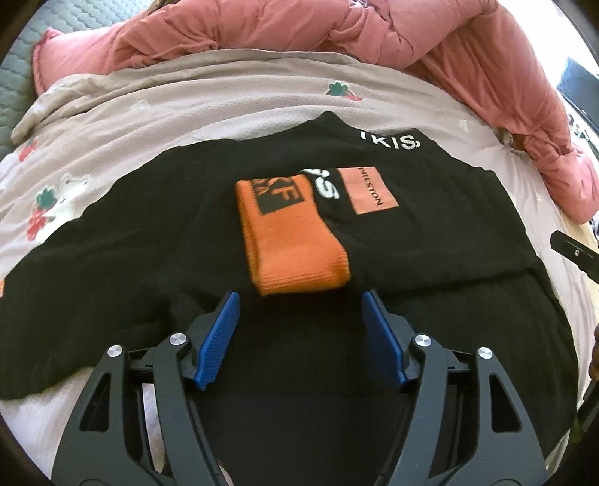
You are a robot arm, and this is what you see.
please estimate depth for pixel (124,235)
A rough figure will do.
=> 0.12 m.
please estimate depth for pixel (148,73)
A rough figure will do.
=> 0.26 m.
please estimate depth for pixel (338,394)
A rough figure will do.
=> 0.09 m.
please estimate depth for pixel (457,181)
A rough figure will do.
=> 0.22 m.
please estimate depth for pixel (487,272)
A rough figure will do.
=> 0.15 m.
